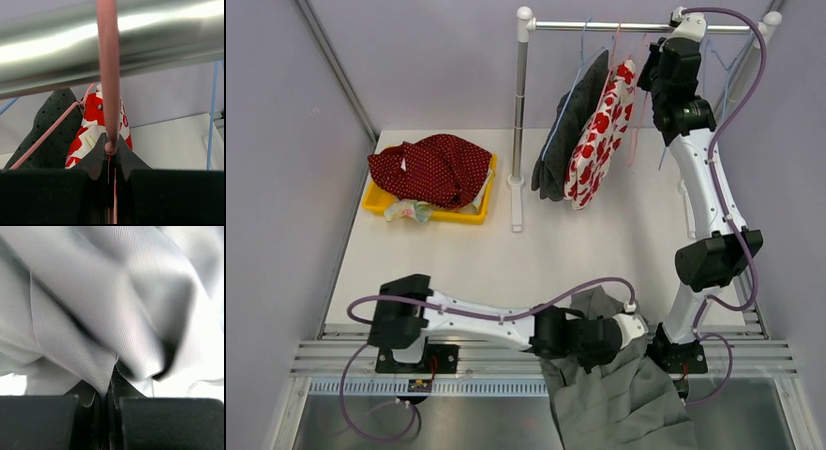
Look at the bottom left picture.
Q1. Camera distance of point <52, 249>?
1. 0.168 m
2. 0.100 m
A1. 2

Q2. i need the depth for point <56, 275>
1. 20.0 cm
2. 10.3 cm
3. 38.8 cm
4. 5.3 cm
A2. 2

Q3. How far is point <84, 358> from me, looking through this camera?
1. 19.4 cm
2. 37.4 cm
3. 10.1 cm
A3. 3

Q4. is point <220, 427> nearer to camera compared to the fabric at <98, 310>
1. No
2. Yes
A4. 2

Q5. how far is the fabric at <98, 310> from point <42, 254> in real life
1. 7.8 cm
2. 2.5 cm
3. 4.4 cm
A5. 3

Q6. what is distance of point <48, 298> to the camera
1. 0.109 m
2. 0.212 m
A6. 1

